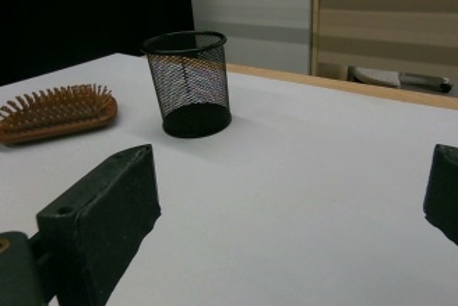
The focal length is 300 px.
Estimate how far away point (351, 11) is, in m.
1.358
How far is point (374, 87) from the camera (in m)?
0.498
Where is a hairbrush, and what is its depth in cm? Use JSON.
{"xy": [63, 111], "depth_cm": 37.1}
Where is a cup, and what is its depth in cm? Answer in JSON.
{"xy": [185, 53], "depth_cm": 28.9}
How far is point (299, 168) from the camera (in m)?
0.280
